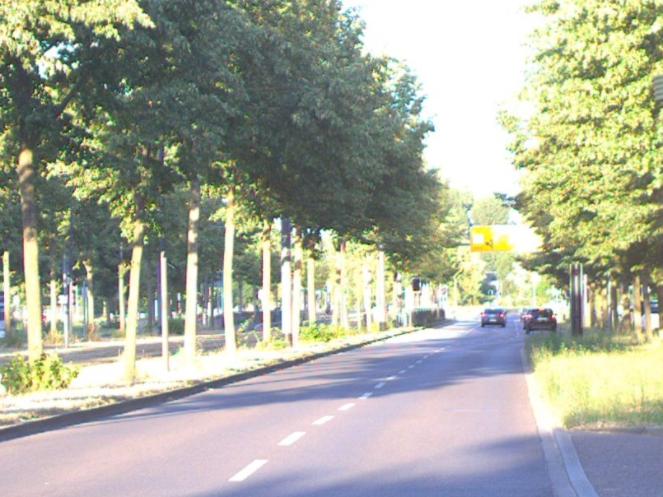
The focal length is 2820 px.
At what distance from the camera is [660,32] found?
139ft

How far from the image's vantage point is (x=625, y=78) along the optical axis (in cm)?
4221

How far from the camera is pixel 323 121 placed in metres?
61.0

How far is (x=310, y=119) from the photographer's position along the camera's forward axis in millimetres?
63090

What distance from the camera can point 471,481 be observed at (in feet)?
78.9

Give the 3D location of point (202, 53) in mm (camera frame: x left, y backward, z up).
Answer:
(2009, -44046, 3012)

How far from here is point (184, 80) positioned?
143 ft

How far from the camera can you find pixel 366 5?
7202 centimetres

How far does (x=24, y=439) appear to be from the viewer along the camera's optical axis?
30.5m

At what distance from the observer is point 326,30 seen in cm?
6228
